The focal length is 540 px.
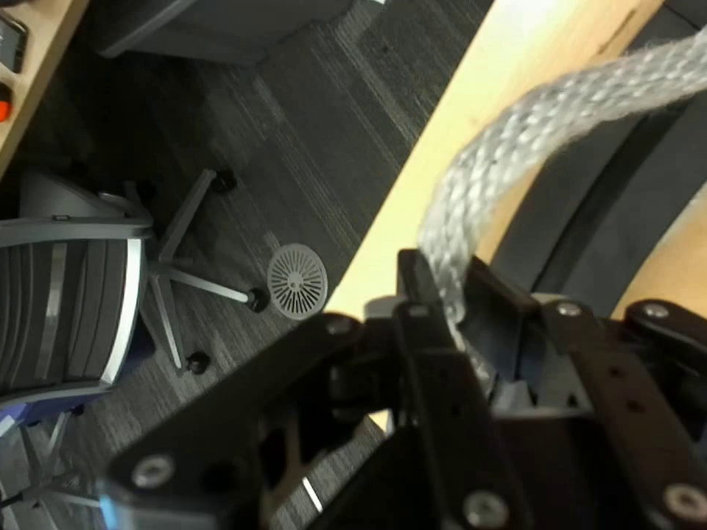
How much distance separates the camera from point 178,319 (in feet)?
6.45

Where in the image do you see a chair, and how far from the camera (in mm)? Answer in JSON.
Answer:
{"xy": [20, 302], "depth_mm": 1224}

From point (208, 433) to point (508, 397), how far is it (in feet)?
0.24

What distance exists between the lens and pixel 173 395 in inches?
80.11

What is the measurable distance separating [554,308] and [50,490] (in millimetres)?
2808

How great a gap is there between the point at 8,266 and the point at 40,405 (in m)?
0.93

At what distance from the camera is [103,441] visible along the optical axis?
7.590 feet

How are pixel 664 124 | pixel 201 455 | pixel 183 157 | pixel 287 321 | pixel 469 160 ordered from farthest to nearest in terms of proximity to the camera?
1. pixel 183 157
2. pixel 287 321
3. pixel 664 124
4. pixel 469 160
5. pixel 201 455

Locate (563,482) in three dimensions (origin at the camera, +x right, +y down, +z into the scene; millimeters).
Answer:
(31, 32, 80)

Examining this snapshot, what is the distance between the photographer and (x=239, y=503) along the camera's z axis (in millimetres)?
84

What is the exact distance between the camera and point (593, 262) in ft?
0.87

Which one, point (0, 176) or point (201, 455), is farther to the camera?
point (0, 176)

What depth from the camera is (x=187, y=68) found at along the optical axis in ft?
6.02

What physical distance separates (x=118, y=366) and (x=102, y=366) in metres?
0.04

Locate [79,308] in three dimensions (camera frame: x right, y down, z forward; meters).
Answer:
(-0.691, 0.109, 1.374)

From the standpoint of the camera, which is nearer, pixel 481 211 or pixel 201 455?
pixel 201 455

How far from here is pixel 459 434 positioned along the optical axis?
7.9 centimetres

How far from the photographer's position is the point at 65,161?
2.23m
